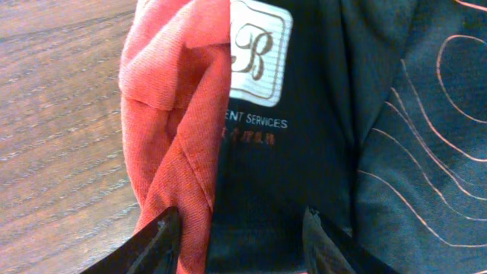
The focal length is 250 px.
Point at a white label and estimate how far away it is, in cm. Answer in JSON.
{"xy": [261, 25], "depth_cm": 8.6}
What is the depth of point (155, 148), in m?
0.09
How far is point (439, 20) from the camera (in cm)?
9.4
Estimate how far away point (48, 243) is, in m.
0.10
